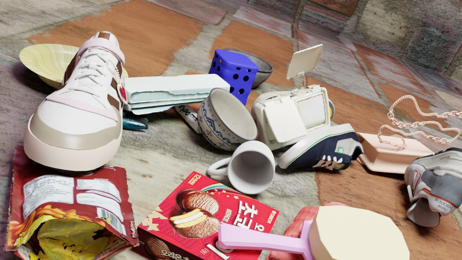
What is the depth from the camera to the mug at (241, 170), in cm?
66.0
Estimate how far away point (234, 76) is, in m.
0.842
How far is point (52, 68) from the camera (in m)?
0.743
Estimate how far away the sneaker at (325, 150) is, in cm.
78.4
